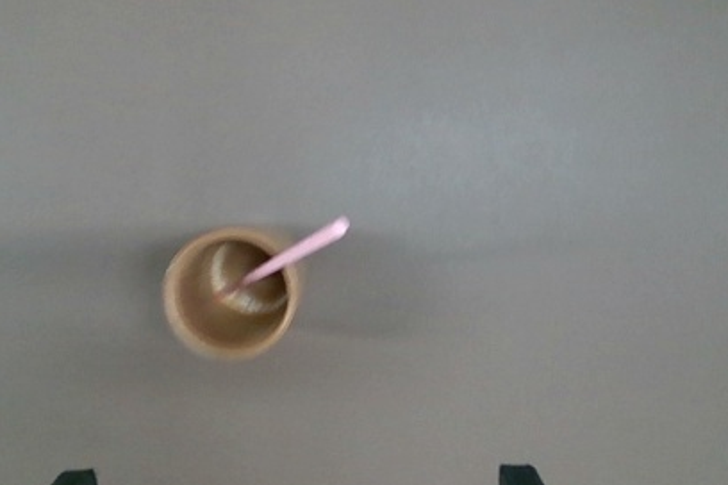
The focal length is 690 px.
Question: If a tracker's offset is estimated x minus true x (rightward positive), and it put the estimate on the pale-pink chopstick at (338, 227) when the truth was the orange-brown cup at (223, 323), is the offset negative or positive?
[1] negative
[2] positive
Answer: [2] positive

Question: In standard image pixel coordinates, would the check x(the orange-brown cup at (223, 323)) < x(the pale-pink chopstick at (338, 227)) pass?
[1] no
[2] yes
Answer: [2] yes

Question: If a gradient fades the image to black at its bottom edge, which of the pale-pink chopstick at (338, 227) or the orange-brown cup at (223, 323) would be dimmed more?
[1] the orange-brown cup
[2] the pale-pink chopstick
Answer: [1] the orange-brown cup

